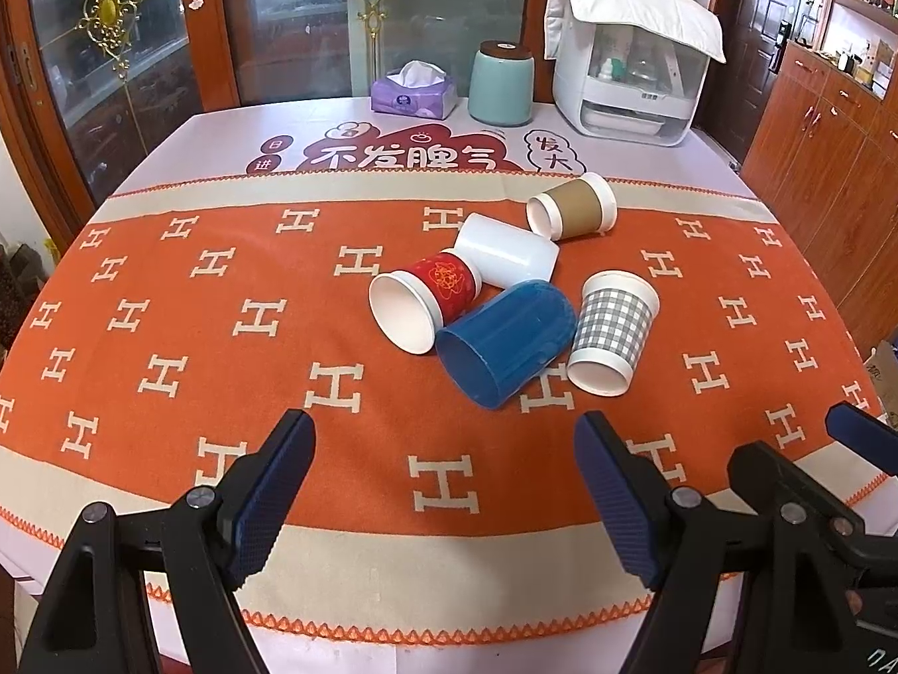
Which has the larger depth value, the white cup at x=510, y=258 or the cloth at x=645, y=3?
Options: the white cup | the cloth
the cloth
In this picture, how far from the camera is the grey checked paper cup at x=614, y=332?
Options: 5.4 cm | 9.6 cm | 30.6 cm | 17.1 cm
30.6 cm
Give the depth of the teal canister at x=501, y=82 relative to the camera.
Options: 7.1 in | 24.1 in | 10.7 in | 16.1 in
24.1 in
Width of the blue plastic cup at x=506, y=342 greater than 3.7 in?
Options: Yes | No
No
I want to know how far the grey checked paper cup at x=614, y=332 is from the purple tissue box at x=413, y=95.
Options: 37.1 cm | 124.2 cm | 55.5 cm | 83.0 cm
55.5 cm
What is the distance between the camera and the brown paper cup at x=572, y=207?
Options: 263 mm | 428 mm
428 mm
